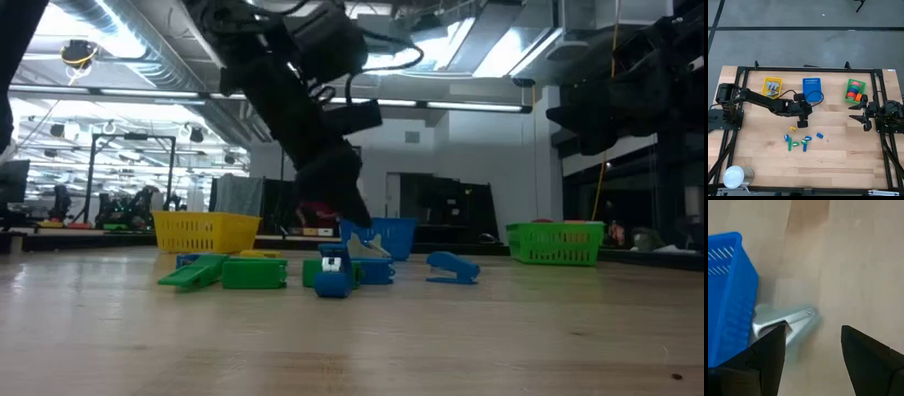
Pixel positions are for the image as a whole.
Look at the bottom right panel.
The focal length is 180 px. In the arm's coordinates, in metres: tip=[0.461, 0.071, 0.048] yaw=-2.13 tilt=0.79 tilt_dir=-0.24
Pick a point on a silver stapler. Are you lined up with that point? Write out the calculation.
Silver stapler: pixel (784, 320)
Spot straight below the gripper: (826, 345)
Offset right in the image ~ -0.032 m
Offset up in the image ~ 0.020 m
Image right, in the arm's axes = (cos(yaw), sin(yaw)) = (cos(-2.13), sin(-2.13)) = (-0.531, -0.848)
Image up, in the arm's axes = (-sin(yaw), cos(yaw)) = (0.848, -0.531)
Move = offset right * image right + offset up * image up = -0.032 * (-0.531, -0.848) + 0.020 * (0.848, -0.531) = (0.034, 0.017) m
Target = tip + move = (0.461, 0.071) + (0.034, 0.017) = (0.495, 0.088) m
Length of the move = sqrt(0.034**2 + 0.017**2) = 0.038 m
Lined up (within 0.02 m)? 0.038 >= 0.02, so no
